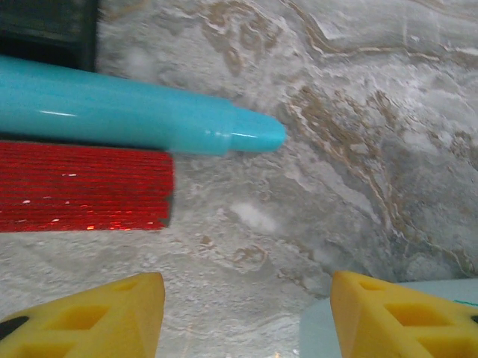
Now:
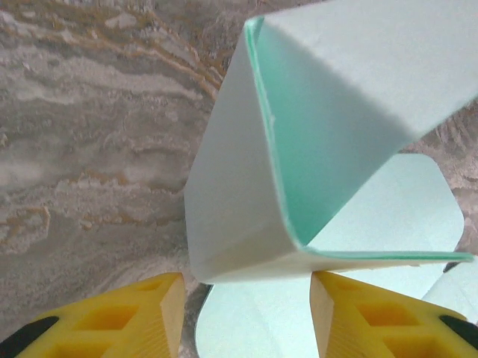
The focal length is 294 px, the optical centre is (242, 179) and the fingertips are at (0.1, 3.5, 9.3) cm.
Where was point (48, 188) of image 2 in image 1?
[272, 240]
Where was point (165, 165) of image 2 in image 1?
[337, 258]
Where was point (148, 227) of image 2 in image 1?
[309, 295]
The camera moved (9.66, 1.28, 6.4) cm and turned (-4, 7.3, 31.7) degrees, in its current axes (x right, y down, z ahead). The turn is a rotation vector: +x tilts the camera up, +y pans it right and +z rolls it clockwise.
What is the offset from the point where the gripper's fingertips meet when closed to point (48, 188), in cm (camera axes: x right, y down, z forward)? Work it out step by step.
Match in image 1: (272, 240)
Lens distortion: small
Without the rotation = (272, 240) rotated by (4, -7.3, -31.7) degrees = (258, 205)
Parallax in x = 258 - 48 = 210 px
Pixels from centre = 258 - 242 = 16 px
Depth = (focal length * move right - pixels from centre * move ahead) / parallax = (294 * 9.66 - 16 * 6.4) / 210 = (2840.04 - 102.4) / 210 = 2737.64 / 210 = 13.0 cm
Right of the camera = (x - centre x) * depth / focal length = (48 - 242) * 13.0 / 294 = -8.6 cm
Down from the camera = (y - centre y) * depth / focal length = (188 - 179) * 13.0 / 294 = 0.4 cm
From the fingertips = (right, down, depth) - fingertips = (-8.6, 0.4, 13.0) - (0.1, 3.5, 9.3) = (-8.7, -3.1, 3.7) cm
Would closing now pinch that exact spot? no
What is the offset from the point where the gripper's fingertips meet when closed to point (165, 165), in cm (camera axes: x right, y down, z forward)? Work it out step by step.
Match in image 1: (337, 258)
Lens distortion: small
Without the rotation = (337, 258) rotated by (4, -7.3, -31.7) degrees = (318, 186)
Parallax in x = 318 - 165 = 153 px
Pixels from centre = 318 - 242 = 76 px
Depth = (focal length * move right - pixels from centre * move ahead) / parallax = (294 * 9.66 - 76 * 6.4) / 153 = (2840.04 - 486.4) / 153 = 2353.64 / 153 = 15.4 cm
Right of the camera = (x - centre x) * depth / focal length = (165 - 242) * 15.4 / 294 = -4.0 cm
Down from the camera = (y - centre y) * depth / focal length = (165 - 179) * 15.4 / 294 = -0.7 cm
From the fingertips = (right, down, depth) - fingertips = (-4.0, -0.7, 15.4) - (0.1, 3.5, 9.3) = (-4.1, -4.2, 6.1) cm
Would closing now pinch that exact spot? no
